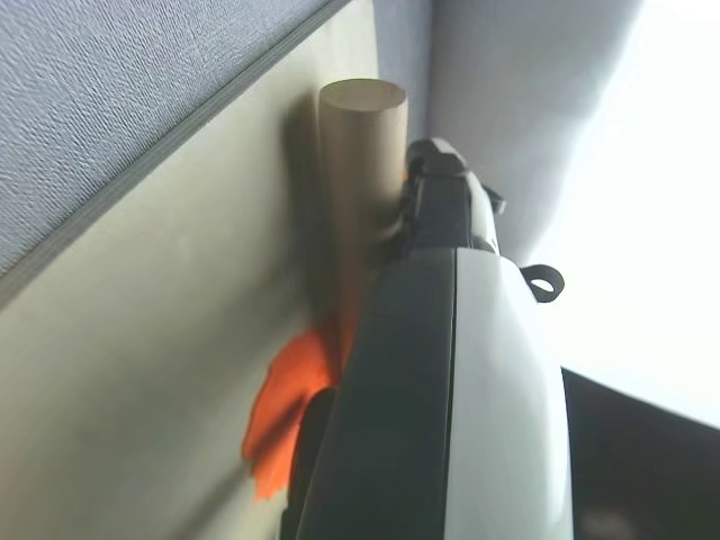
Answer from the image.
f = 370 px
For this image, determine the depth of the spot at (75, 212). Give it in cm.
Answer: About 7.1 centimeters
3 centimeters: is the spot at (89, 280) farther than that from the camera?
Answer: Yes
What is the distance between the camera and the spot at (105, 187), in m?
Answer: About 0.074 meters
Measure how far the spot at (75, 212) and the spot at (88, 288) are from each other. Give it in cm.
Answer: About 1.5 centimeters
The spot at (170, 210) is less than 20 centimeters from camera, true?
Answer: Yes
